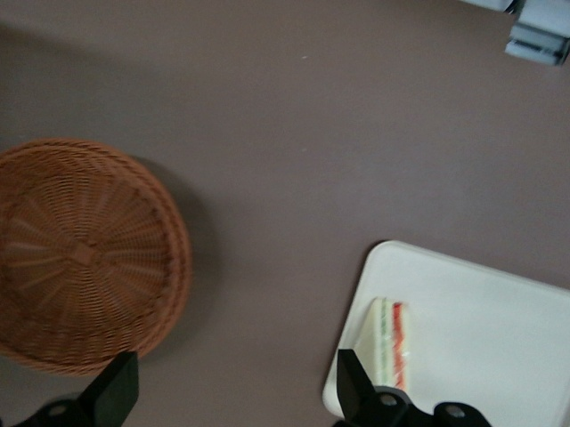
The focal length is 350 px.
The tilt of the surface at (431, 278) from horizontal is 0 degrees.
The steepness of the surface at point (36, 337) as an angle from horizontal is 42 degrees.
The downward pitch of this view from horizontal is 85 degrees.
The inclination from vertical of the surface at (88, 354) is 43 degrees.
